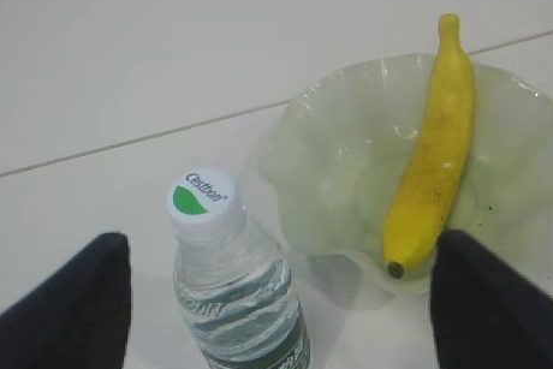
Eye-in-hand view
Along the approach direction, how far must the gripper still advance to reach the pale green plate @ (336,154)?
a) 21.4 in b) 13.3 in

b

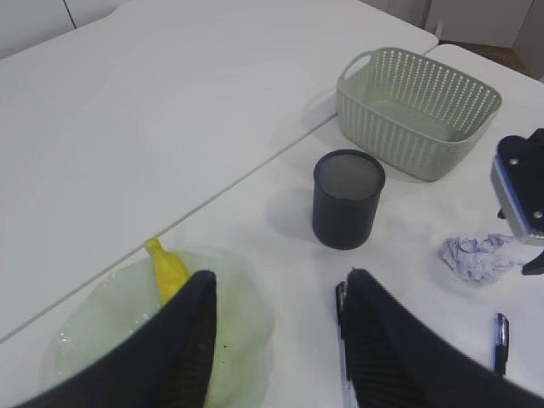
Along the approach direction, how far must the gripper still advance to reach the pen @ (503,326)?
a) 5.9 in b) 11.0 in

b

